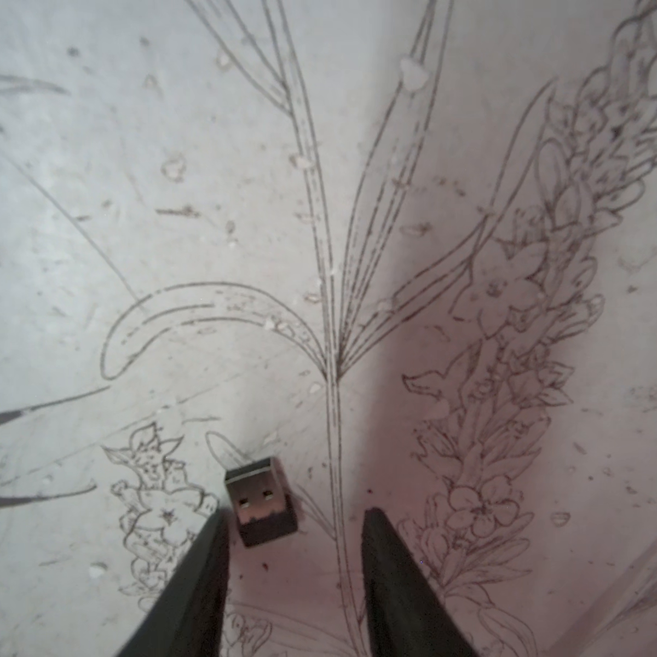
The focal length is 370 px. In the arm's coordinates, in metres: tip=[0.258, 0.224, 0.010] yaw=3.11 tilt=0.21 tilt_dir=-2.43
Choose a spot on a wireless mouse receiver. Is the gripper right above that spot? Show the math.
Wireless mouse receiver: at (262, 501)
Spot straight below the gripper: (298, 527)
Offset right in the picture ~ -0.009 m
Offset up in the picture ~ 0.009 m
Picture right, in the arm's axes = (cos(yaw), sin(yaw)) = (cos(3.11), sin(3.11)) = (-1.000, 0.032)
Picture up, in the arm's axes = (-sin(yaw), cos(yaw)) = (-0.032, -1.000)
Move = offset right * picture right + offset up * picture up = -0.009 * (-1.000, 0.032) + 0.009 * (-0.032, -1.000) = (0.009, -0.009) m
Goal = tip + move = (0.258, 0.224) + (0.009, -0.009) = (0.267, 0.215) m
Length of the move = sqrt(0.009**2 + (-0.009)**2) = 0.013 m
Lined up (within 0.02 m)? 0.013 < 0.02, so yes
